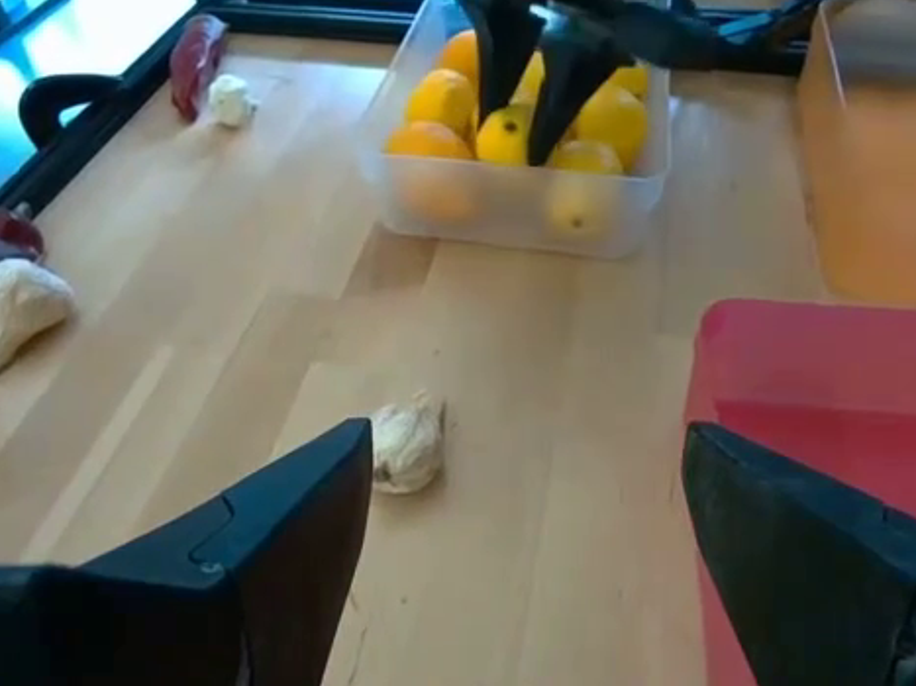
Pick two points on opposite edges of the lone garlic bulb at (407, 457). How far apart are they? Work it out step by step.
True size ≈ 4.1 cm
Endpoints: (407, 402), (407, 492)
Size in the image = 492 - 402 = 90 px
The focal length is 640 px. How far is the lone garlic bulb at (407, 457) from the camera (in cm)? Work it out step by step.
Distance from the camera = focal length · true size / size in the image = 640 · 4.1 / 90 = 29.2 cm
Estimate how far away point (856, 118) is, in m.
0.487
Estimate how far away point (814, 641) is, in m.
0.071
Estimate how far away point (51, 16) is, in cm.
262.7
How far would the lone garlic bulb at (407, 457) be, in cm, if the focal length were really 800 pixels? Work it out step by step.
Distance from the camera = focal length · true size / size in the image = 800 · 4.1 / 90 = 36.4 cm
